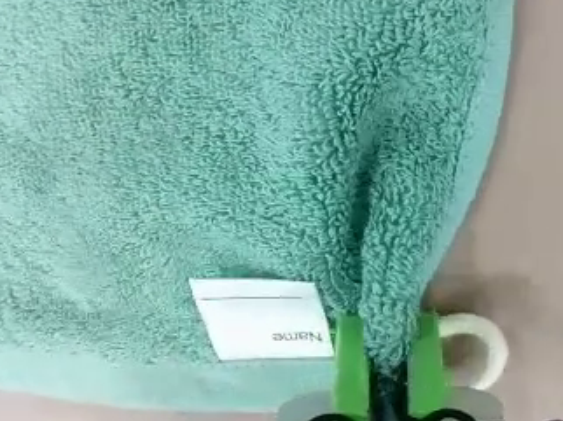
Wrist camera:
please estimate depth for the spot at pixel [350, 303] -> 0.15 meters
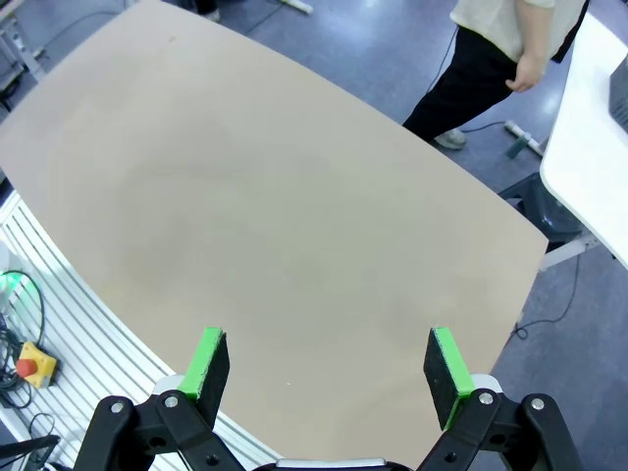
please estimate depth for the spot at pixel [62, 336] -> 0.62 meters
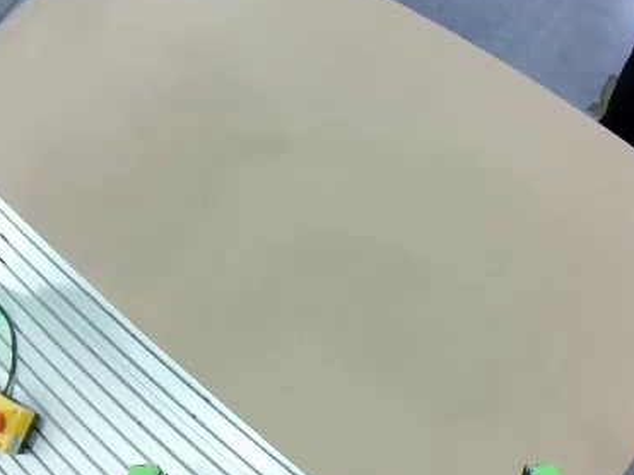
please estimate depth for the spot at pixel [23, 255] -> 0.96 meters
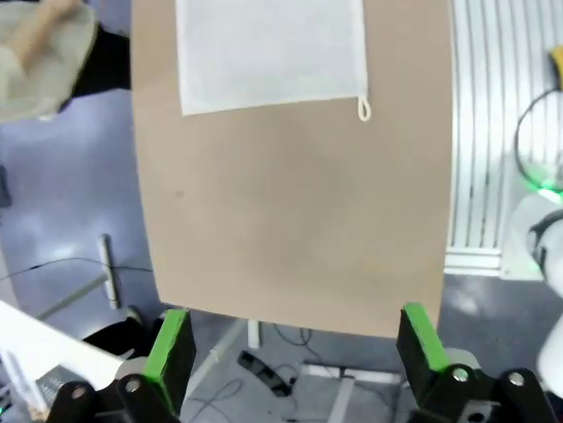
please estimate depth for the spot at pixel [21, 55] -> 0.57 meters
